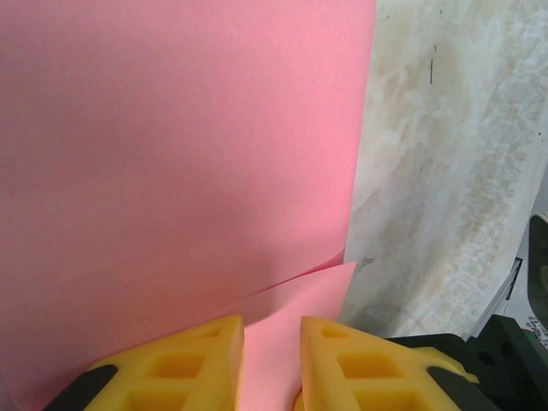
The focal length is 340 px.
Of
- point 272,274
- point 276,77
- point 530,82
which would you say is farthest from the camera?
point 530,82

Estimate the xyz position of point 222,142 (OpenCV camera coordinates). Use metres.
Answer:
(-0.010, -0.014, 0.070)

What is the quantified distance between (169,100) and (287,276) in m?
0.062

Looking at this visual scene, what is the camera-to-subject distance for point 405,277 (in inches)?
7.00

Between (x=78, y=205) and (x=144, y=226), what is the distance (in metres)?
0.012

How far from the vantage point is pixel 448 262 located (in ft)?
0.750

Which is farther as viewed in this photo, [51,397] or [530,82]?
[530,82]

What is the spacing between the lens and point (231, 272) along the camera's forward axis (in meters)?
0.084

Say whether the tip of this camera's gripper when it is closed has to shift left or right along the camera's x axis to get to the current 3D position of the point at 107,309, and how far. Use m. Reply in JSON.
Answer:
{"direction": "left", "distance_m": 0.031}

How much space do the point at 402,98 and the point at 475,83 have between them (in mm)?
75

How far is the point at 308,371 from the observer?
0.251ft

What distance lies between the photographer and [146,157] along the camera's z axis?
0.196ft

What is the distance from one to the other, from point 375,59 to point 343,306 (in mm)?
91

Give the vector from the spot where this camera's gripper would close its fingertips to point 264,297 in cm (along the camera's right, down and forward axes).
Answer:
(-0.2, -0.9, 0.3)

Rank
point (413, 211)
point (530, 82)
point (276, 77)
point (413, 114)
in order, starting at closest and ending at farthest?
point (276, 77)
point (413, 114)
point (413, 211)
point (530, 82)

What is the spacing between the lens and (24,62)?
0.147ft

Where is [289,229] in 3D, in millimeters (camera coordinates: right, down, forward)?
(6, 6, 95)

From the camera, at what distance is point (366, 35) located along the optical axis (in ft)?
0.306

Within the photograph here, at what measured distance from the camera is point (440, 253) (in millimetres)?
209

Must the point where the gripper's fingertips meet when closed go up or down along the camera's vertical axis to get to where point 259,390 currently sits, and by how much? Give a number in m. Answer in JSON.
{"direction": "down", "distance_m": 0.027}

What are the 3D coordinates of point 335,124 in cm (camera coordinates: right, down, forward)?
(1.9, -2.4, 9.5)

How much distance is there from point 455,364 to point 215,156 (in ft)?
0.351

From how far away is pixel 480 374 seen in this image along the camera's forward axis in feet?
0.364

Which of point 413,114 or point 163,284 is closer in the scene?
point 163,284

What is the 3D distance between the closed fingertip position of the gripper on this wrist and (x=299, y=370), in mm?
43

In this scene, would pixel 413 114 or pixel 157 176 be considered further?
pixel 413 114

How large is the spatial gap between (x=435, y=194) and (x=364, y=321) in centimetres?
7.4
